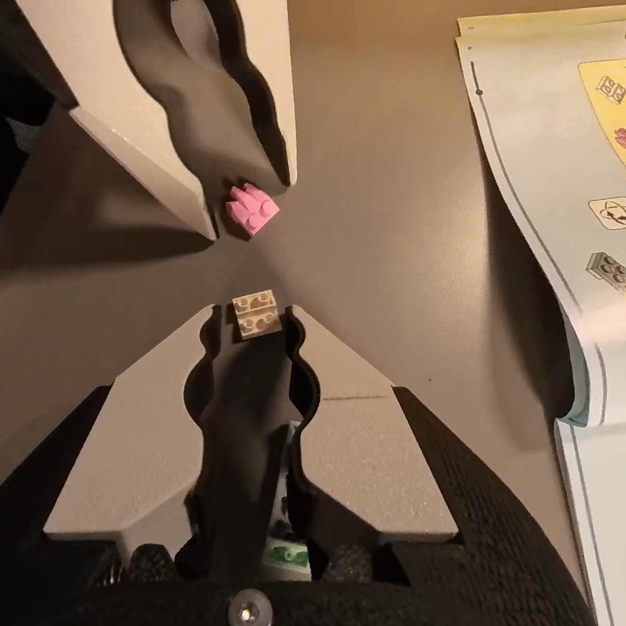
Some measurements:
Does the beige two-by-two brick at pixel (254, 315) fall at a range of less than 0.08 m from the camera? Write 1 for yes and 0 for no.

0

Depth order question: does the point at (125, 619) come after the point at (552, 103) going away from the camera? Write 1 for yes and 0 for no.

0

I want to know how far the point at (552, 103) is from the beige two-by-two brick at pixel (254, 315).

I'd say 0.166 m.

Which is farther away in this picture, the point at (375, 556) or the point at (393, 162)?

The point at (393, 162) lies farther out.

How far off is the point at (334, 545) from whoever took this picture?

It's 0.069 m away.

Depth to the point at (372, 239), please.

Close to 0.171 m.

